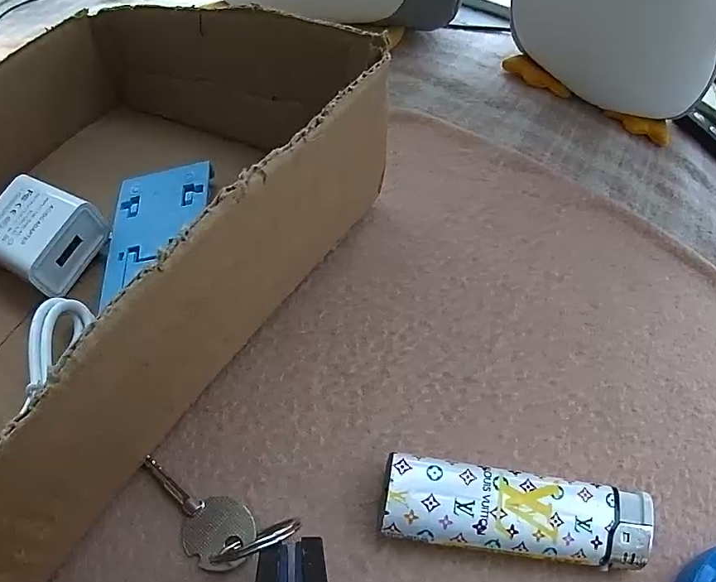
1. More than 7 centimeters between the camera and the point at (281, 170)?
yep
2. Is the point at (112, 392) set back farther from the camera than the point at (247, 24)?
nope
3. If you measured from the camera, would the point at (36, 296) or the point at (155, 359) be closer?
the point at (155, 359)
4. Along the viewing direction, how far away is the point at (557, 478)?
13.0 centimeters
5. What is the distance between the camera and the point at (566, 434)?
14.6 centimeters
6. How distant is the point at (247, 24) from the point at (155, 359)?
13.8 centimeters
